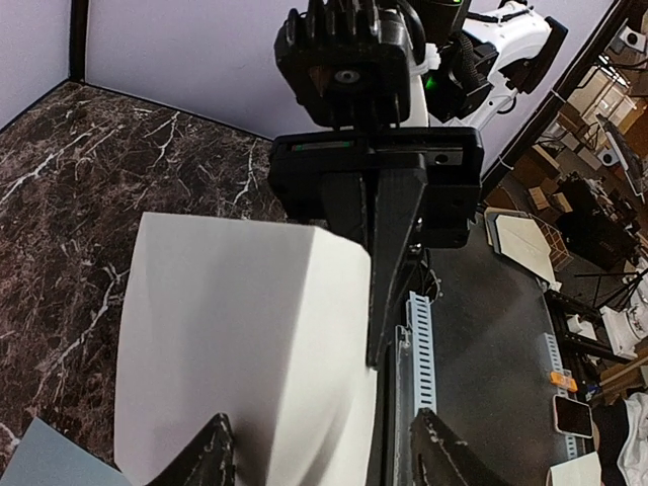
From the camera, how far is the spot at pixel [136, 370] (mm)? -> 112 millimetres.
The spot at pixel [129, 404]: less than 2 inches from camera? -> No.
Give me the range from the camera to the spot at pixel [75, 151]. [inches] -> 18.7 inches.
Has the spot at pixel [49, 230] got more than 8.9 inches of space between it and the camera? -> Yes.
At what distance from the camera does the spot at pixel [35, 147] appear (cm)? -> 44.6 centimetres.
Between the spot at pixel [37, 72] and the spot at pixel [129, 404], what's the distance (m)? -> 0.761 metres.
